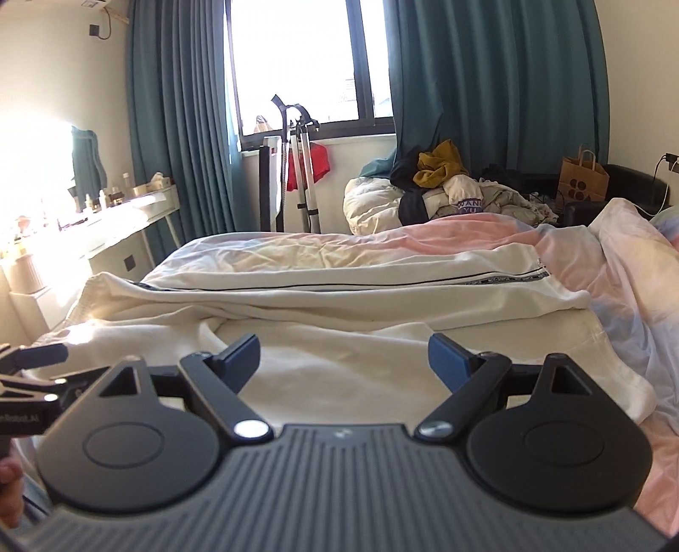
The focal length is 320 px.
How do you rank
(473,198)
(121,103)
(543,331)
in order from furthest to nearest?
1. (121,103)
2. (473,198)
3. (543,331)

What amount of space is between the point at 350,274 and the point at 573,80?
1.96m

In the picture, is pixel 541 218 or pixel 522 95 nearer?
pixel 541 218

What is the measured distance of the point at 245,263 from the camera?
735 mm

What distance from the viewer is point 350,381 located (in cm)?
37.0

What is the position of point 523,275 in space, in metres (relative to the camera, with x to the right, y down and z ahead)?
(0.337, 0.022, 0.525)

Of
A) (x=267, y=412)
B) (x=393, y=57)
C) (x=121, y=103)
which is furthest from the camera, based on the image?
(x=121, y=103)

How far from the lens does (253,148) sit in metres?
1.92

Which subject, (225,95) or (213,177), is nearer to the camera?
(225,95)

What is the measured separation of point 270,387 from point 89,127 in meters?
2.11

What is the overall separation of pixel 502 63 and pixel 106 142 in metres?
2.53

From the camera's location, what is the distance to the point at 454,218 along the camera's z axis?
73.3 centimetres

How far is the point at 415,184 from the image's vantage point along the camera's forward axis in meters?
1.39

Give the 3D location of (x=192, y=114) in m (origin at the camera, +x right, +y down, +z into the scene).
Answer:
(-0.996, -0.975, 1.722)

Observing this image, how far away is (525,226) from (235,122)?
5.802ft

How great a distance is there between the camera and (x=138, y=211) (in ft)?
4.94

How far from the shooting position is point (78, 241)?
42.46 inches

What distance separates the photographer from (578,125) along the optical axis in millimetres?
1427

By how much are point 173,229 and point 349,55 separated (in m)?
1.64

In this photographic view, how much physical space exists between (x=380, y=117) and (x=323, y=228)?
792 millimetres

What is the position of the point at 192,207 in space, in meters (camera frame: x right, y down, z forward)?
(-1.040, -0.389, 1.952)

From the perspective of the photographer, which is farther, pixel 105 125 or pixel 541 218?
pixel 105 125

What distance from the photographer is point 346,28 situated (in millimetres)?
1601
